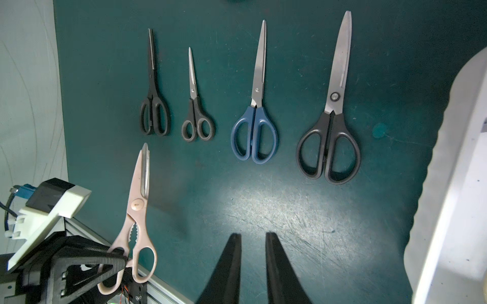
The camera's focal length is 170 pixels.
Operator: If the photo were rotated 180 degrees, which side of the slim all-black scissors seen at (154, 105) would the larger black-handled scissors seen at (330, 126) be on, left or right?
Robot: Left
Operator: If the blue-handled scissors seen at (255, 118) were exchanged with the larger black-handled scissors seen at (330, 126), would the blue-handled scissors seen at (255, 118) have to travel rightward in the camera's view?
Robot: Yes
